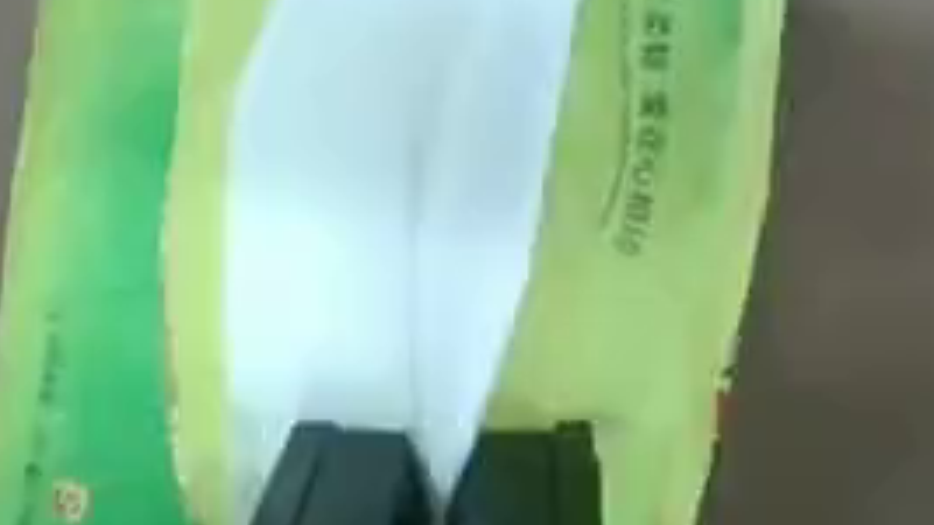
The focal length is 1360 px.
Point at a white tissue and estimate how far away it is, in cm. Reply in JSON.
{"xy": [411, 124], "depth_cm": 16.6}
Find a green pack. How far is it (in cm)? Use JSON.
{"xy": [113, 232], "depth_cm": 18.3}
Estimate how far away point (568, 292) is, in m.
0.18
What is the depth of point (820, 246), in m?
0.24
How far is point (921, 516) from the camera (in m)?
0.24
